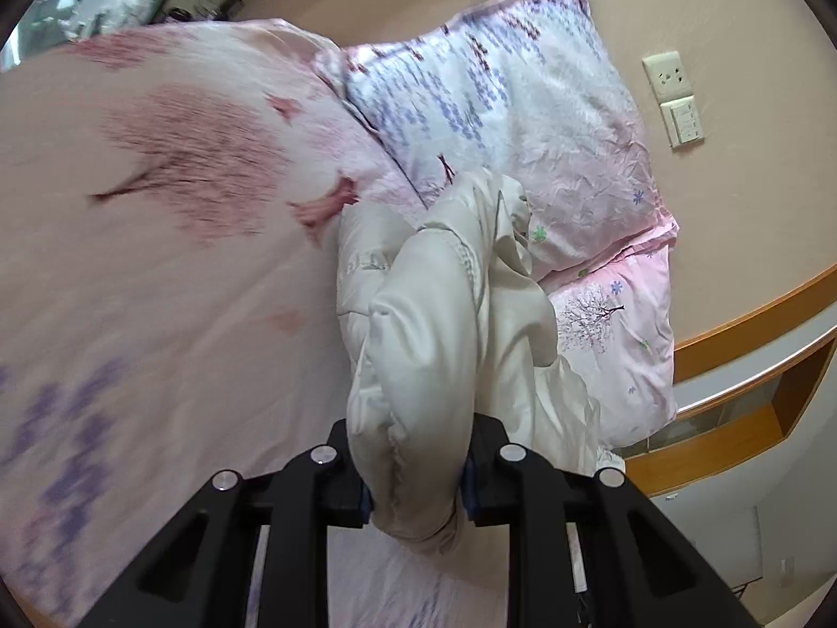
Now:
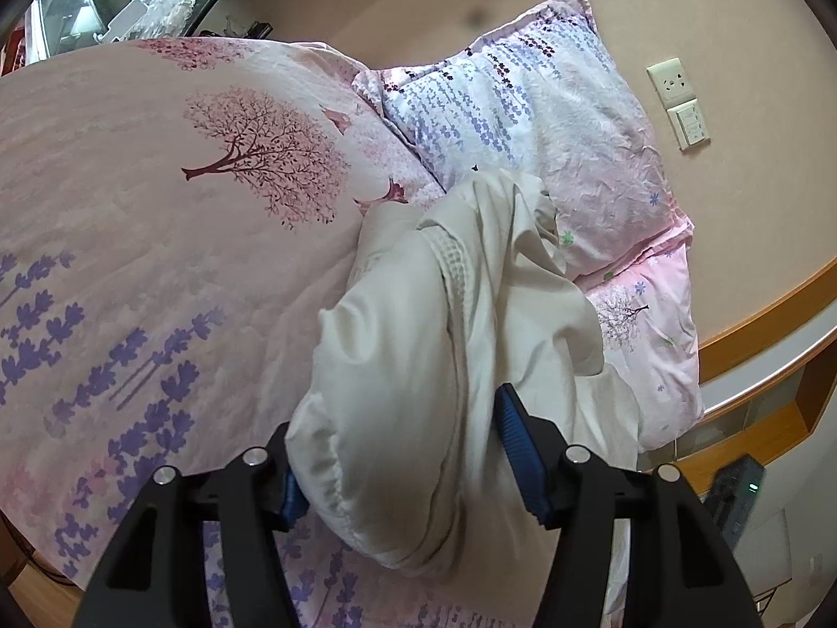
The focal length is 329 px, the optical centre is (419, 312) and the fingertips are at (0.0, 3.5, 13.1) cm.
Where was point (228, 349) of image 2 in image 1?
[134, 398]
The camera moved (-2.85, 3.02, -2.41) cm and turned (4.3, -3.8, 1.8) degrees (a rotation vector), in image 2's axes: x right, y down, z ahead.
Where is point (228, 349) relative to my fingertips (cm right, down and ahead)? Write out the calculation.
Same point in image 1: (134, 398)
Lens distortion: too large to triangulate
Depth ≈ 12.2 cm
Right of the camera ≈ -8.1 cm
Down from the camera ≈ 1.5 cm
From the fingertips = (right, down, depth) - fingertips = (-8.1, 1.5, 12.2) - (0.0, 3.5, 13.1) = (-8.1, -2.0, -0.9) cm
Between the fingers? no
